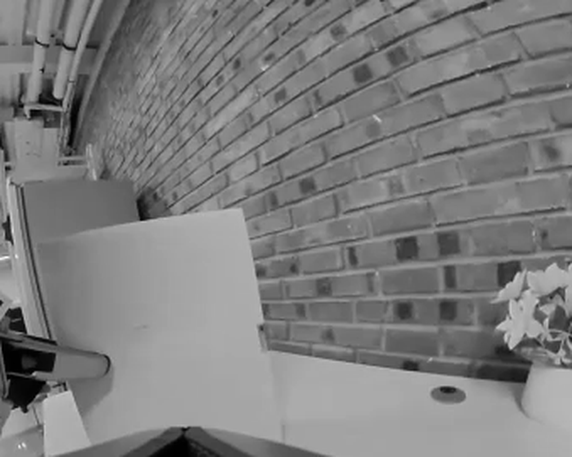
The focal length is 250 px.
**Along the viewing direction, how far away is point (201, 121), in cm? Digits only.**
85.1

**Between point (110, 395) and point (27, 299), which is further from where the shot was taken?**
point (27, 299)

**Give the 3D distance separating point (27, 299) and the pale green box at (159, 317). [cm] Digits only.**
84.2

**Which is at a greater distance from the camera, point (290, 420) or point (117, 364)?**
point (290, 420)

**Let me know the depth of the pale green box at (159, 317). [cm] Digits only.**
23.3

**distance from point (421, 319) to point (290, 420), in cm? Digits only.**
31.7

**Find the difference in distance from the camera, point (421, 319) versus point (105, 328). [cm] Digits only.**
30.0

